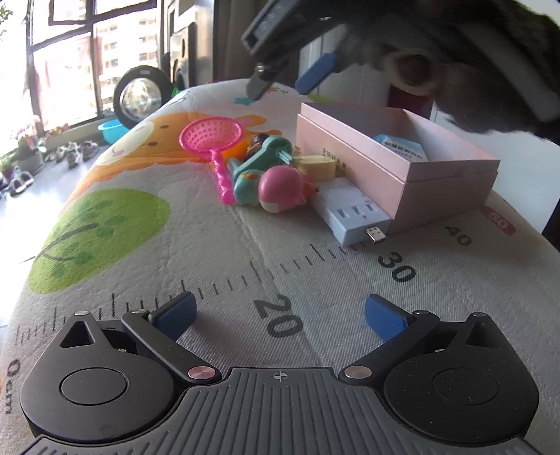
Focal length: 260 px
Query: From the camera's point of view, how much farther is the spot at pixel (216,30) than the white power adapter at (351,216)? Use inches.
Result: Estimated 21.4 inches.
Query: From the camera's point of view, how much farther is the pale yellow block at (318,167) than the worktop at (208,253)? Use inches.
Result: Estimated 2.0 inches.
Query: The spot at pixel (227,156) vs the teal plastic toy at (268,154): is the first one nearer the camera? (Y/N)
Result: N
Query: What distance is the spot at pixel (260,249) from the camera at? Use inches.
Result: The spot at pixel (260,249) sits about 7.7 inches away.
Query: Estimate the camera's range to the open pink box at (445,189). Use inches.
Result: Somewhere near 8.3 inches.
Query: Taking the pink round toy at (281,189) as the closer one, how much farther is the spot at pixel (91,143)? Use inches.
Result: About 58.4 inches.
